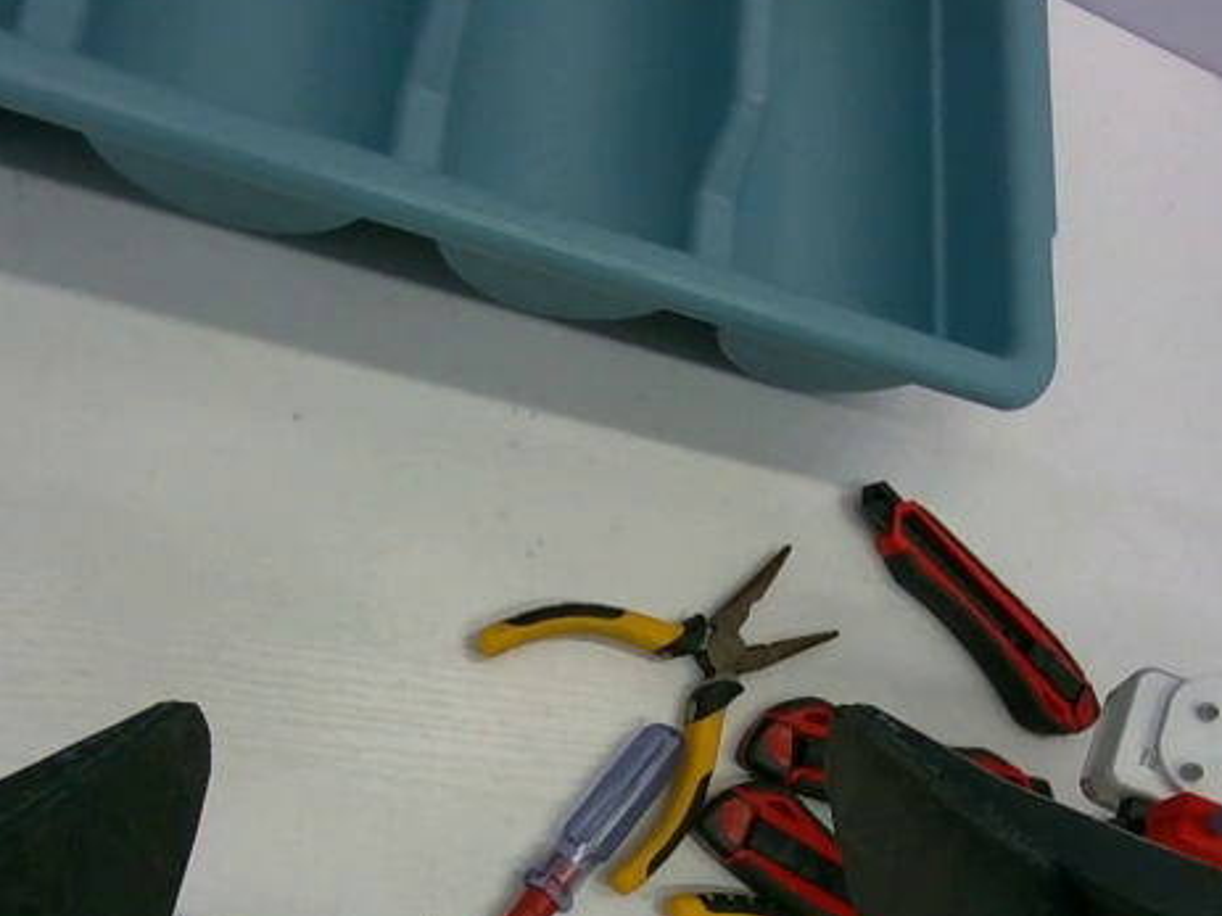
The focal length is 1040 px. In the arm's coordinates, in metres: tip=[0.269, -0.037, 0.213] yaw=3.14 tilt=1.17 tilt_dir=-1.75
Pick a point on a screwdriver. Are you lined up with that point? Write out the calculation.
Screwdriver: at (642, 769)
Where the gripper would land, going straight down: (288, 811)
Gap right in the image: about 0.127 m
Gap up in the image: about 0.017 m
Image right, in the arm's axes = (cos(yaw), sin(yaw)) = (cos(3.14), sin(3.14)) = (-1.000, 0.002)
Image up, in the arm's axes = (-sin(yaw), cos(yaw)) = (-0.002, -1.000)
Move = gap right * image right + gap up * image up = 0.127 * (-1.000, 0.002) + 0.017 * (-0.002, -1.000) = (-0.127, -0.017) m
Target = tip + move = (0.269, -0.037) + (-0.127, -0.017) = (0.142, -0.054) m
Distance to move = sqrt((-0.127)^2 + (-0.017)^2) = 0.128 m
Lined up (within 0.02 m)? 0.128 >= 0.02, so no
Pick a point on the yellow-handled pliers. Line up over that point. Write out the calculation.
Yellow-handled pliers: at (708, 637)
Where the gripper would land, going straight down: (288, 811)
Gap right in the image: about 0.159 m
Gap up in the image: about 0.070 m
Image right, in the arm's axes = (cos(yaw), sin(yaw)) = (cos(3.14), sin(3.14)) = (-1.000, 0.002)
Image up, in the arm's axes = (-sin(yaw), cos(yaw)) = (-0.002, -1.000)
Move = gap right * image right + gap up * image up = 0.159 * (-1.000, 0.002) + 0.070 * (-0.002, -1.000) = (-0.159, -0.070) m
Target = tip + move = (0.269, -0.037) + (-0.159, -0.070) = (0.110, -0.107) m
Distance to move = sqrt((-0.159)^2 + (-0.070)^2) = 0.174 m
Lined up before the move (within 0.02 m)? 0.174 >= 0.02, so no
